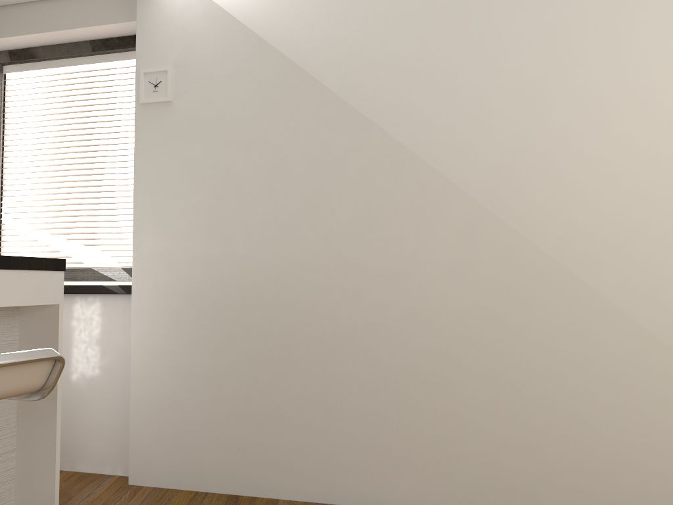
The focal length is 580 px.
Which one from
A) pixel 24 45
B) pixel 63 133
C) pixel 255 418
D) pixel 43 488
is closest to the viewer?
pixel 43 488

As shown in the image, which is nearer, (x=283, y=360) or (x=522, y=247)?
(x=522, y=247)

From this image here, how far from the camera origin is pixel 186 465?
2902 millimetres

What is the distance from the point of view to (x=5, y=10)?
11.4ft

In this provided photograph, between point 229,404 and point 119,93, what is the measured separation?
1095 centimetres

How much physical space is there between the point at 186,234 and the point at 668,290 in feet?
7.27

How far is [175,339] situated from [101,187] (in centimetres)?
996

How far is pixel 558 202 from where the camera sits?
253cm

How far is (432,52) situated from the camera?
2700mm

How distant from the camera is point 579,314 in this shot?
2485 mm

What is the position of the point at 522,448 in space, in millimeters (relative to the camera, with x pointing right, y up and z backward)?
(804, -843, -2514)

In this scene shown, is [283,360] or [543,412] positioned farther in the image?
[283,360]

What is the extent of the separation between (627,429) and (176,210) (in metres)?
2.31

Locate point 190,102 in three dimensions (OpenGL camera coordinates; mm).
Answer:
(-749, 769, -2998)

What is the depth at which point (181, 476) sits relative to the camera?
2906 mm

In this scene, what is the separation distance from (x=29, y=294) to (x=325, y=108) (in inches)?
60.6

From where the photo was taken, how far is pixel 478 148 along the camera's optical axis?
8.61ft

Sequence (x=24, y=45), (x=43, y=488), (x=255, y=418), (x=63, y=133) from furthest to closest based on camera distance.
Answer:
(x=63, y=133) → (x=24, y=45) → (x=255, y=418) → (x=43, y=488)

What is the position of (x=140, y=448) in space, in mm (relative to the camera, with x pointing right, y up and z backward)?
(-1000, -997, -2971)

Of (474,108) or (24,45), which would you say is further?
(24,45)

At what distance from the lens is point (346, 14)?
9.23 ft

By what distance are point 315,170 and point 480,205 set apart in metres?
0.79

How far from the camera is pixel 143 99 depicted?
9.97 ft
